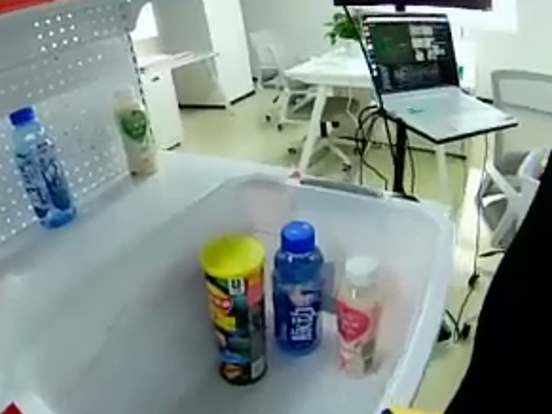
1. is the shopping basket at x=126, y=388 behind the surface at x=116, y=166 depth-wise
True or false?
false
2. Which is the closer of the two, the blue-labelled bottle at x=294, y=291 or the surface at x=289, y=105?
blue-labelled bottle at x=294, y=291
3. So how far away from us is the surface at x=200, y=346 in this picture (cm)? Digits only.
50.5
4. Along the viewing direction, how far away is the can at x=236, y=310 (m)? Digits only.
0.433
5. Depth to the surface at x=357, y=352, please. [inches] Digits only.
19.2
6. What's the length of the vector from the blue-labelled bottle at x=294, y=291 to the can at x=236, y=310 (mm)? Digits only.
82
